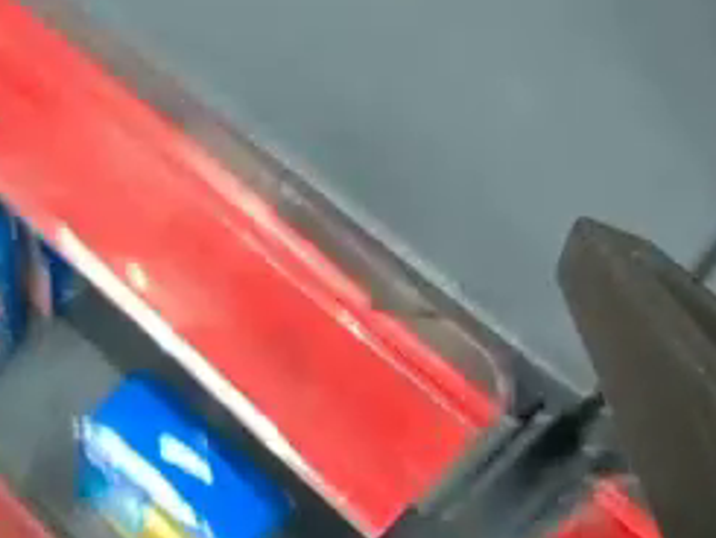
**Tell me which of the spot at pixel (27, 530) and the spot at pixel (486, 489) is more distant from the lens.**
the spot at pixel (27, 530)

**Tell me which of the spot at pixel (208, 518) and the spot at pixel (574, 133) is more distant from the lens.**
the spot at pixel (208, 518)

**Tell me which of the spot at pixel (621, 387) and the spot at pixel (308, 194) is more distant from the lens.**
the spot at pixel (308, 194)

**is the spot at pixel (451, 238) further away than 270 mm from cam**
no

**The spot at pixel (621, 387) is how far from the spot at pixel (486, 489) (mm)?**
60 mm

